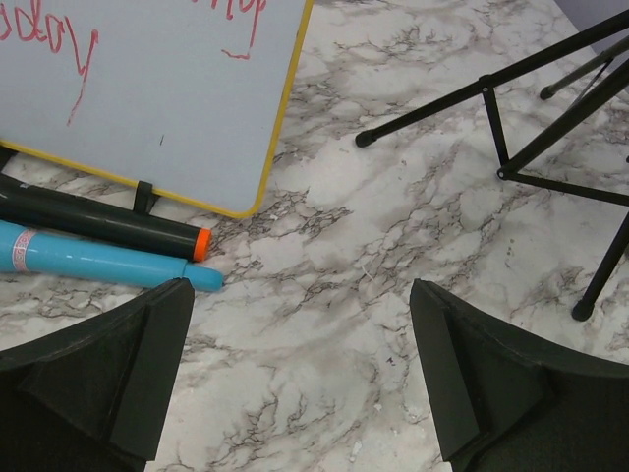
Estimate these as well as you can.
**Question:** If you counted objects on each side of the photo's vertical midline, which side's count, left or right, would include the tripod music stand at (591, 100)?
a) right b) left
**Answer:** a

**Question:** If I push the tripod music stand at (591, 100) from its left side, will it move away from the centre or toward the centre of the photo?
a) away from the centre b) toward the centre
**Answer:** a

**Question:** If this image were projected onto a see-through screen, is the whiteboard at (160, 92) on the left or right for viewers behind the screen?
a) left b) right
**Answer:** b

